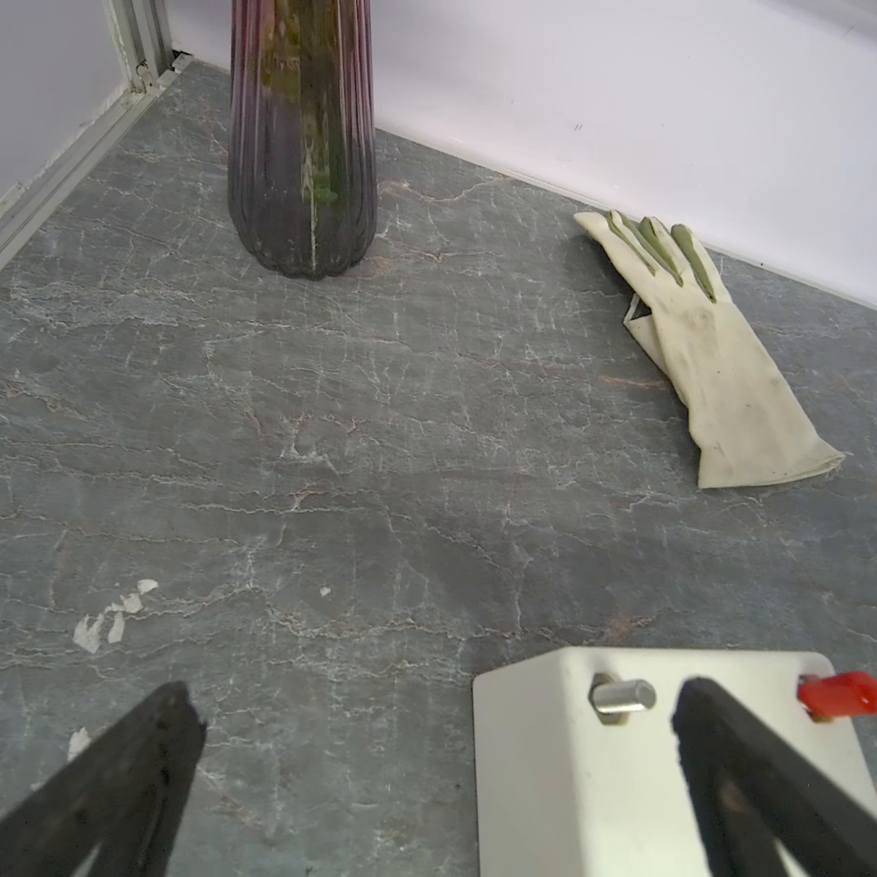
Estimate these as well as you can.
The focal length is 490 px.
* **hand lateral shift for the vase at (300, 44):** 6 cm left
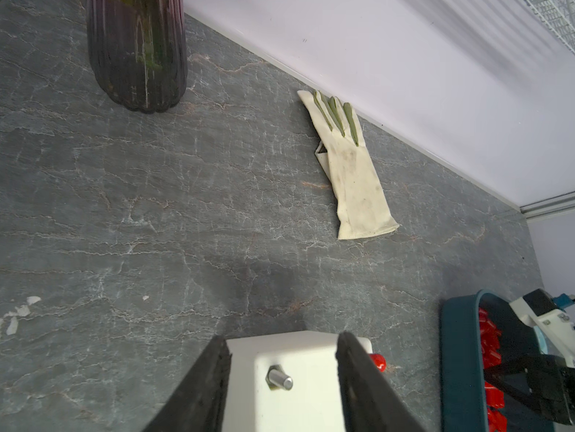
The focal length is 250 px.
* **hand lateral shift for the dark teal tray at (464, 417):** 25 cm right
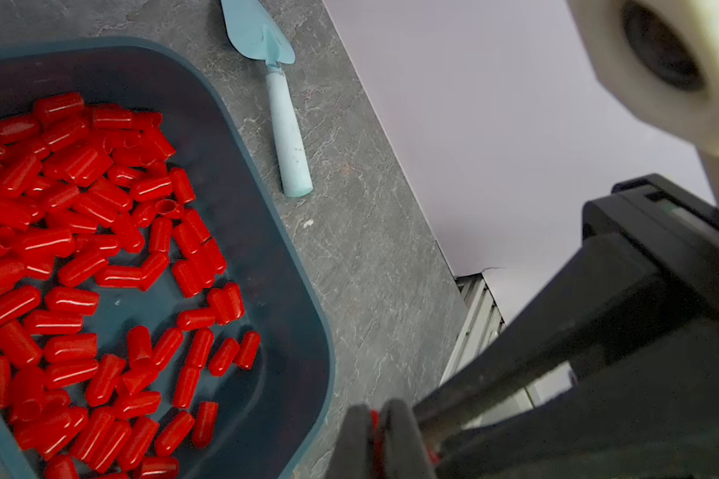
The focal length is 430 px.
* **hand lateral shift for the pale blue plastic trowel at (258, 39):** 9 cm left
